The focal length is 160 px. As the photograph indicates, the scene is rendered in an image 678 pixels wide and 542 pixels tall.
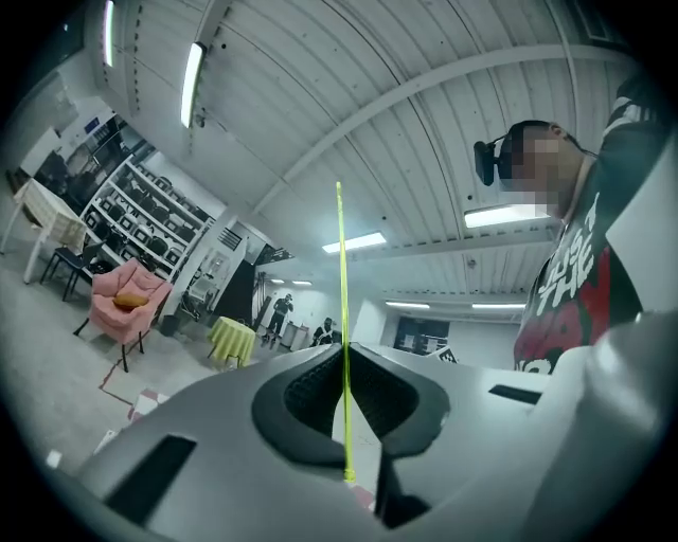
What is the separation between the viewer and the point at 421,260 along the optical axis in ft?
9.177

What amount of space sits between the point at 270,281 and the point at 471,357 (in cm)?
820.9

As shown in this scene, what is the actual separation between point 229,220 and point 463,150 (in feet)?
12.496

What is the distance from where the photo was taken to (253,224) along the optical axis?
10.402 ft

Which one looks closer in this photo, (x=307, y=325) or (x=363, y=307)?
(x=363, y=307)

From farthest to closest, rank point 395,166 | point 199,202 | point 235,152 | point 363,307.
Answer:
1. point 199,202
2. point 363,307
3. point 235,152
4. point 395,166

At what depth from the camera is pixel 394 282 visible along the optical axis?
3.963m

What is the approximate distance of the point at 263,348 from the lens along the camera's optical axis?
3.192m

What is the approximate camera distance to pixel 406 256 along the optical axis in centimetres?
252.7

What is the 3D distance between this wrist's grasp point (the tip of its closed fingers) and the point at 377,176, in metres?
1.986

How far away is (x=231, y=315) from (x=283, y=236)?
3.321 metres

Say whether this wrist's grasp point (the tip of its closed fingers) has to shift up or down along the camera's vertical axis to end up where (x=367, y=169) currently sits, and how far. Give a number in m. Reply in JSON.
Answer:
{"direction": "up", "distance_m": 1.193}

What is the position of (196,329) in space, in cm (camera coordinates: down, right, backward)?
(114.3, -268.8, -228.4)

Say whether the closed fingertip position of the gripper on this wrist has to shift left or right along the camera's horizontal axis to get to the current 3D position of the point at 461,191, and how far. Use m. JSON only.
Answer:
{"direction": "right", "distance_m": 1.323}

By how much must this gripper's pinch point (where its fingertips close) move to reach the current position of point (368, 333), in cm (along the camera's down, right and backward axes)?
(177.3, 77.1, -413.6)

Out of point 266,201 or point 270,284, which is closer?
point 266,201

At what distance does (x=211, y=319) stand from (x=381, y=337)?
516.7 centimetres

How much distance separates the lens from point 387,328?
5181 millimetres

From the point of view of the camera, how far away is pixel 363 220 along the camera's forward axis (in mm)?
2420

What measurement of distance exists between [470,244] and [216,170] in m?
4.459

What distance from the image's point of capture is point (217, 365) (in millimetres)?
1800

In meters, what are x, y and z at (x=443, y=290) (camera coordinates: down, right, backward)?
(0.524, 2.476, -3.439)

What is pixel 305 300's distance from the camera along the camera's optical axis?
5420mm

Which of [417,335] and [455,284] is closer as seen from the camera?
[455,284]

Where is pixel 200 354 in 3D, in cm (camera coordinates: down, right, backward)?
(132.3, -215.6, -182.7)

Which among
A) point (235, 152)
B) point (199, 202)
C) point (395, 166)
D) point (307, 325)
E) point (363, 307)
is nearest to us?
point (395, 166)

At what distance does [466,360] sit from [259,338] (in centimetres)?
621.7
